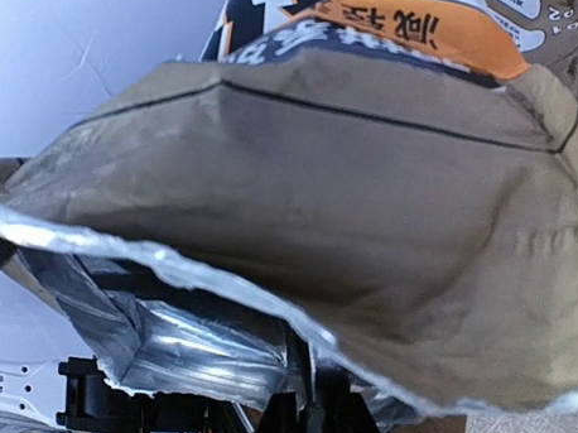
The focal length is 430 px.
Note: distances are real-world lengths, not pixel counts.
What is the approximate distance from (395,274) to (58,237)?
48mm

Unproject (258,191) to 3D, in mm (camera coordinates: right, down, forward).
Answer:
(-4, -3, 56)

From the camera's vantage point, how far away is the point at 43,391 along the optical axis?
1.046ft

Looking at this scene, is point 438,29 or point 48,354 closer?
point 438,29

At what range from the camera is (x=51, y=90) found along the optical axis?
1.454 ft

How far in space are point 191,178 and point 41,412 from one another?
375mm

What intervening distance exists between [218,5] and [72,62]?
7.67 inches

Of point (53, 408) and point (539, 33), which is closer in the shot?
point (539, 33)

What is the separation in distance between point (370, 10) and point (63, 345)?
0.65 meters

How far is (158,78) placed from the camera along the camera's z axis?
61mm

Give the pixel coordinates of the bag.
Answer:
[379,210]

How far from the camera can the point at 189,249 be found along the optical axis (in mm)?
56

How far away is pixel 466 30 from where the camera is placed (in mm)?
83

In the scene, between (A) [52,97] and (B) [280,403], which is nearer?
(B) [280,403]

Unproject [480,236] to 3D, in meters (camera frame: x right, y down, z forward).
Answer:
(0.030, 0.004, 0.064)

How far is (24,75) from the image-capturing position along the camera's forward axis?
1.385 feet

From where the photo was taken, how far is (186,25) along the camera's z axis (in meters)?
0.48

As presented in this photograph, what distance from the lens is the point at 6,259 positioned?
102mm
